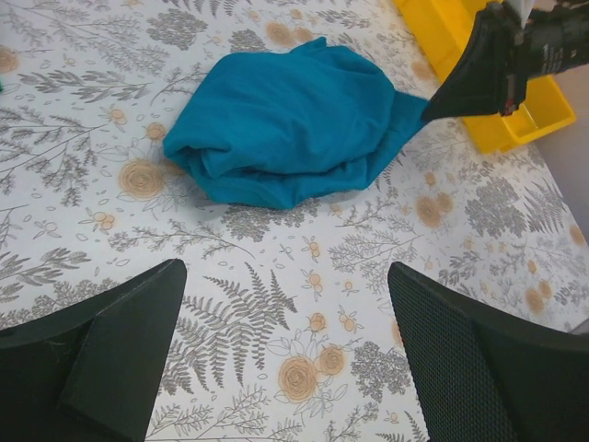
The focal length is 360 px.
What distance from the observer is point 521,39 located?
33.6 centimetres

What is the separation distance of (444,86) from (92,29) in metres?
0.384

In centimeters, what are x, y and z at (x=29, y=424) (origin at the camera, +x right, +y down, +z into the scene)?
(-4.7, 3.6, 6.5)

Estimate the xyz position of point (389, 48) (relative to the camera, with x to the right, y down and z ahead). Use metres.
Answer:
(0.167, -0.287, 0.585)

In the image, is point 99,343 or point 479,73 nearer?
point 99,343

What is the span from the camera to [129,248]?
31.2 centimetres

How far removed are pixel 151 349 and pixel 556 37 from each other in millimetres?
438

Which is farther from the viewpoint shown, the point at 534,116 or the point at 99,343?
the point at 534,116

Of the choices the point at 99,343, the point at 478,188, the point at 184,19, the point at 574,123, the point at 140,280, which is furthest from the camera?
the point at 574,123

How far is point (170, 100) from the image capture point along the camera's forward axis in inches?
14.87

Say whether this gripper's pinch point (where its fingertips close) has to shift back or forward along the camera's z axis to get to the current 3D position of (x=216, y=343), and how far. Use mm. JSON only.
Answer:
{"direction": "forward", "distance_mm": 168}

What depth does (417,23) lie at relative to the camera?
2.007 feet

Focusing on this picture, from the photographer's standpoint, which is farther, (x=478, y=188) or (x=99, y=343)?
(x=478, y=188)

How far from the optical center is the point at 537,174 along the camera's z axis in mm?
656

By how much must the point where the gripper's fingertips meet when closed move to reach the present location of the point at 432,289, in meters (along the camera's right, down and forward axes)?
(0.044, 0.001, -0.043)

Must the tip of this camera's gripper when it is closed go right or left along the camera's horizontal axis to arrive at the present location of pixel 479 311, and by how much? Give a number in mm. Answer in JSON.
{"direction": "right", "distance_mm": 50}

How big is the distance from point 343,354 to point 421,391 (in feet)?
0.883

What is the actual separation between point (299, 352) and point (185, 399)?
0.112 metres

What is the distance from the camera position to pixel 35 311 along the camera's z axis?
0.880 ft

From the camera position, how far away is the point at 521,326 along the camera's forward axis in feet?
0.265

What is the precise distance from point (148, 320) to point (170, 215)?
23.8 centimetres

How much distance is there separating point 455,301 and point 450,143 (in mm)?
540

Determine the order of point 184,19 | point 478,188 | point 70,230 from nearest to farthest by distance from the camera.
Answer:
point 70,230
point 184,19
point 478,188

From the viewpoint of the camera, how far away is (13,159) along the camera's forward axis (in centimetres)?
29.5

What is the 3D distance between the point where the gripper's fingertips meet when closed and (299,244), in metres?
0.239

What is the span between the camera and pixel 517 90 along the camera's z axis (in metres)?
0.369

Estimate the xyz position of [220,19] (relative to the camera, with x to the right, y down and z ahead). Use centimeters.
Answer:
(-8.3, -25.5, 44.7)
